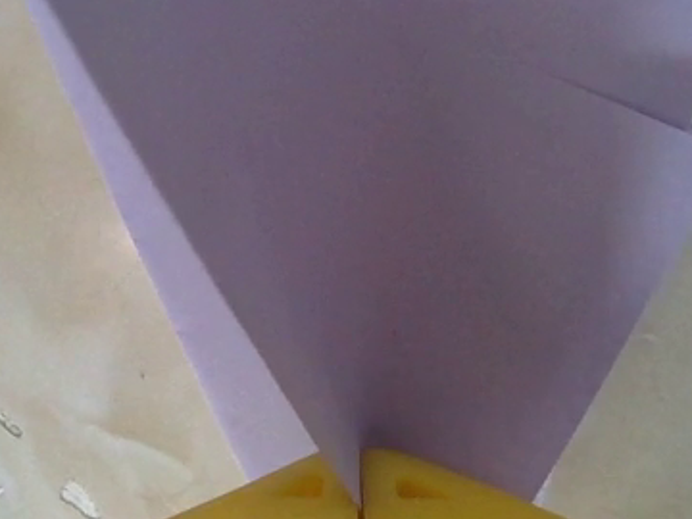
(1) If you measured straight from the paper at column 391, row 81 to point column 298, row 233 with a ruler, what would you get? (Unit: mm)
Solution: Close to 23 mm.
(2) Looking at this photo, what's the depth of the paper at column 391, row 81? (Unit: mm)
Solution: Close to 89 mm.
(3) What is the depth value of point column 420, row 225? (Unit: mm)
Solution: 91 mm from the camera.
